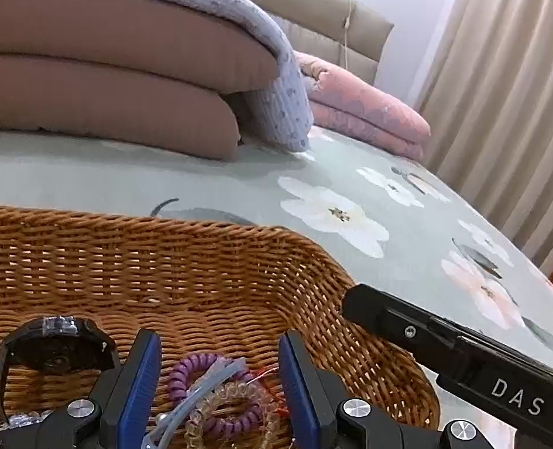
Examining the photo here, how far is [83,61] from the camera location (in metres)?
0.394

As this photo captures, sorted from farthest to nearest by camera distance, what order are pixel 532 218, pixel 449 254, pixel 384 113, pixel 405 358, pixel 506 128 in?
1. pixel 506 128
2. pixel 532 218
3. pixel 384 113
4. pixel 449 254
5. pixel 405 358

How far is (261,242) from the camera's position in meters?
0.270

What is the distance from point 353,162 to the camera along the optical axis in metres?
0.927

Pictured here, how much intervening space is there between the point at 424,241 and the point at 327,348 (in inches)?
17.85

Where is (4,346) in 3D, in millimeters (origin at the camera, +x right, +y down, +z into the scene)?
(-113, 51, 114)

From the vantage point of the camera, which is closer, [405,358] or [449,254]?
[405,358]

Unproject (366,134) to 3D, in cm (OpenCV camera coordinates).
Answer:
(34.3, -33.5, 130.1)

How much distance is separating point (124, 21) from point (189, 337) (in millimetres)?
403

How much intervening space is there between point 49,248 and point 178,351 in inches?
4.05

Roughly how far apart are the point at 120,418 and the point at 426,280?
48.8 cm

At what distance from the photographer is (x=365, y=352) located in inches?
8.79

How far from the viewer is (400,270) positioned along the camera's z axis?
0.472 m

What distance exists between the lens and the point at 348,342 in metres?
0.235

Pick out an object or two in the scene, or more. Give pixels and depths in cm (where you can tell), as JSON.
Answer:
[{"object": "bed", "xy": [90, 180], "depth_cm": 35.6}, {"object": "black wristwatch", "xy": [54, 349], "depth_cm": 12.9}, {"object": "clear beaded bracelet", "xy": [230, 430]}, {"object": "rectangular woven wicker basket", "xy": [137, 254], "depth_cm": 21.9}, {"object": "purple spiral hair tie", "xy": [199, 375]}, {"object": "folded brown quilt", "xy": [54, 72], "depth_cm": 36.7}]

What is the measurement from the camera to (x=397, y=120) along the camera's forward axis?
131.6 cm

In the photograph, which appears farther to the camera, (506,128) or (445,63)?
(445,63)

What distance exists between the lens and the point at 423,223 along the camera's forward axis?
73.3cm
